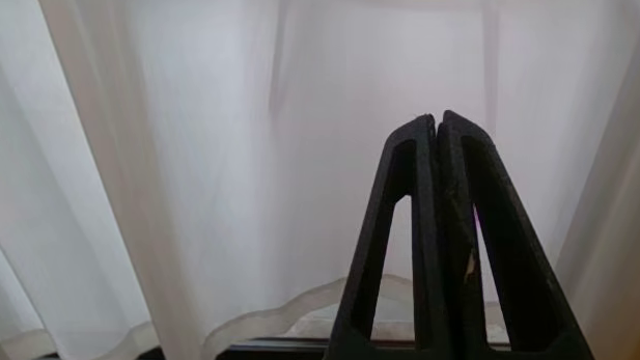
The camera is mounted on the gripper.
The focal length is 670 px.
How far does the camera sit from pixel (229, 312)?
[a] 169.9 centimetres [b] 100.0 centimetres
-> b
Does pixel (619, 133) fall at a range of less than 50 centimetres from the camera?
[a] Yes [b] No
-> b
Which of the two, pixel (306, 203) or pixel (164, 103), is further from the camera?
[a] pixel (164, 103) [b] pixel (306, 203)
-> b
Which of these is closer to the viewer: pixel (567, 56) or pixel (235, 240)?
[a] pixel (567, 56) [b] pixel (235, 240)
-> a
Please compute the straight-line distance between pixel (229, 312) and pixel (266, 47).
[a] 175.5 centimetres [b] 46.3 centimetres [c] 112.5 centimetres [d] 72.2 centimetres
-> b
